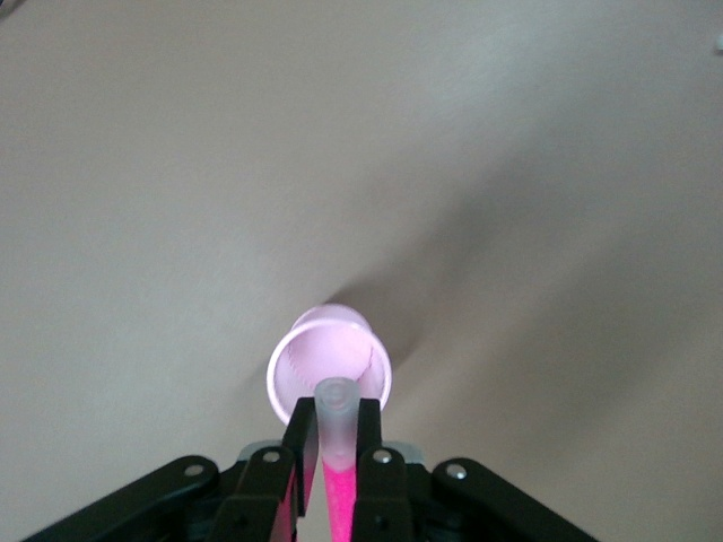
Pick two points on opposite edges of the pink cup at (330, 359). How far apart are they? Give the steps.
Real span ≈ 8.5 cm
Edges: (268, 371), (385, 350)
Span in the image = sqrt((385 - 268)^2 + (371 - 350)^2) = 119 px
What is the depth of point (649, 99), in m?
0.417
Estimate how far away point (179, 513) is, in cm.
10.2
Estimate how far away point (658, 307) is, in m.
0.429
